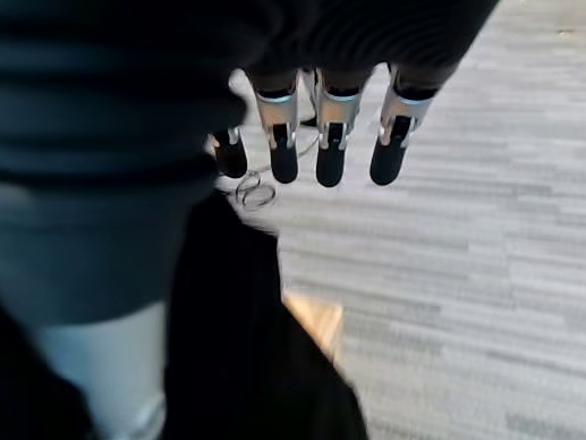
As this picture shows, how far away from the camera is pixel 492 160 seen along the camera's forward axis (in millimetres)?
1174

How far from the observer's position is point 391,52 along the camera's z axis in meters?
0.08

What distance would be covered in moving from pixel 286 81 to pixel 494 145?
132.4cm

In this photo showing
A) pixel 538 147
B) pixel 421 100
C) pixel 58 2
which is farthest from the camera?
pixel 538 147

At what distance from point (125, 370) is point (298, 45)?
8.3 cm

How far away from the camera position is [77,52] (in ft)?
0.15

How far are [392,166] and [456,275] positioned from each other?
0.77m

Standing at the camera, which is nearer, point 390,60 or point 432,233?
point 390,60

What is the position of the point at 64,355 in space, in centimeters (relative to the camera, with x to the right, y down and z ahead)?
(-5.0, 3.0, 7.6)

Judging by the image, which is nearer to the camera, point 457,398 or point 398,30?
point 398,30

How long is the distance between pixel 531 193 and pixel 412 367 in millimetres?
675

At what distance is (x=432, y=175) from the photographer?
1.14 metres

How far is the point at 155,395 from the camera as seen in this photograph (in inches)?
3.74

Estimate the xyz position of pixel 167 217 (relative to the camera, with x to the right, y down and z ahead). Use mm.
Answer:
(-23, -1, 65)

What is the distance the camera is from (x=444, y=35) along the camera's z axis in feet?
0.26

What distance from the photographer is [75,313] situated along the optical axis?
65 mm

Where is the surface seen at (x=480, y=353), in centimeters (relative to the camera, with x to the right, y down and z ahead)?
(36.3, 25.9, 69.7)

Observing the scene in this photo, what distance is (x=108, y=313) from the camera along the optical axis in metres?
0.07

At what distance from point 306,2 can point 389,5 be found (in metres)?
0.02

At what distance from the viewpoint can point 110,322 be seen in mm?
73

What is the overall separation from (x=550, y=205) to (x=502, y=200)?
0.377ft

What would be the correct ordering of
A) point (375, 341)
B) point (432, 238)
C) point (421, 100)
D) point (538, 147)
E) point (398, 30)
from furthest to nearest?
point (538, 147) → point (432, 238) → point (375, 341) → point (421, 100) → point (398, 30)
